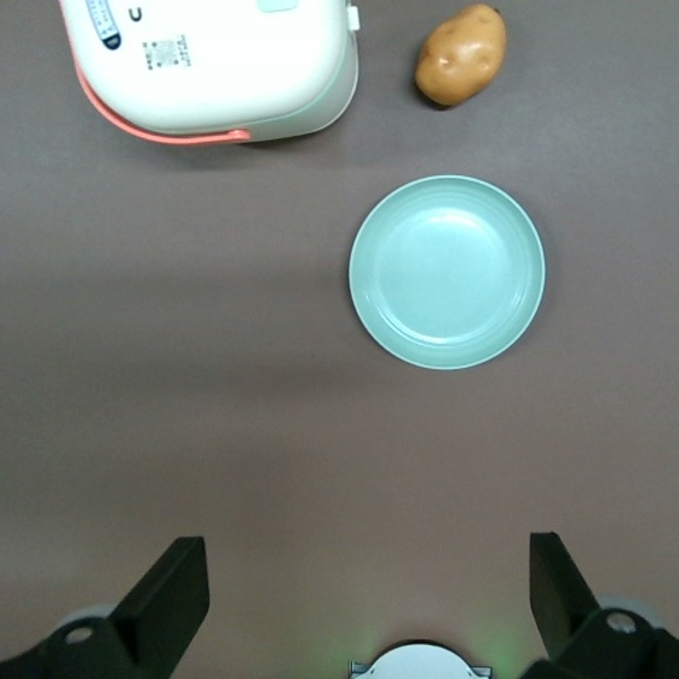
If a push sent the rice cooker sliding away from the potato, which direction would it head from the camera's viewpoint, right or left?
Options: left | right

left

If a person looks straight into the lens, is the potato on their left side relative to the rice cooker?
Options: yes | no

yes

